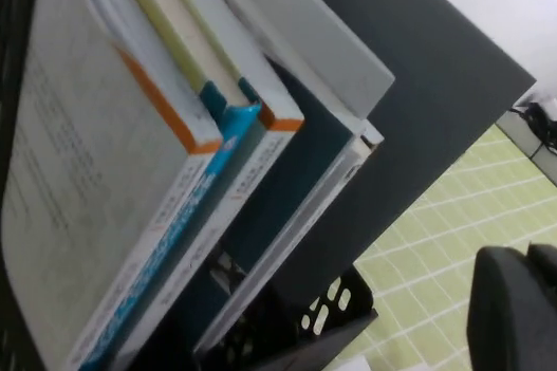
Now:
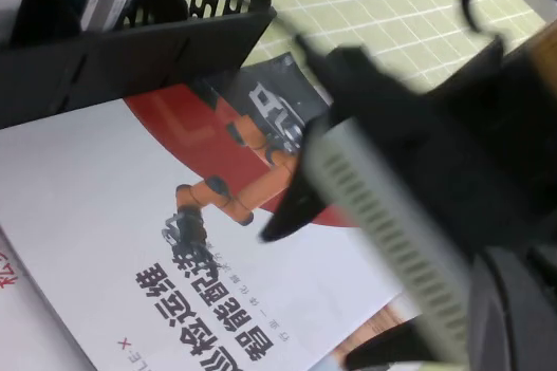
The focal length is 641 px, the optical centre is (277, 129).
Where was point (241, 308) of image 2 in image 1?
out of view
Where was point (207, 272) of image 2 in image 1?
out of view
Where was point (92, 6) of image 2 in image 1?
[204, 339]
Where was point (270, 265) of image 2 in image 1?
out of view
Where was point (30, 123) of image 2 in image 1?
out of view
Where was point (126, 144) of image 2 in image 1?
out of view
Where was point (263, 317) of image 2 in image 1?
out of view
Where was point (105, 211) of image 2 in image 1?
out of view
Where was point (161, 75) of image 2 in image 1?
out of view
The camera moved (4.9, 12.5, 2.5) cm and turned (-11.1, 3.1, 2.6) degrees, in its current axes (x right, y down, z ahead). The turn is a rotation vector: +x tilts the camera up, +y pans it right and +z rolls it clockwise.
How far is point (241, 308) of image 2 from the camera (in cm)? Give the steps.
Same point in image 1: out of view, so can't triangulate
Depth ≈ 38.9 cm
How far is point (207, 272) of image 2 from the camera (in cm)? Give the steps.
Same point in image 1: out of view, so can't triangulate
Depth ≈ 39.4 cm
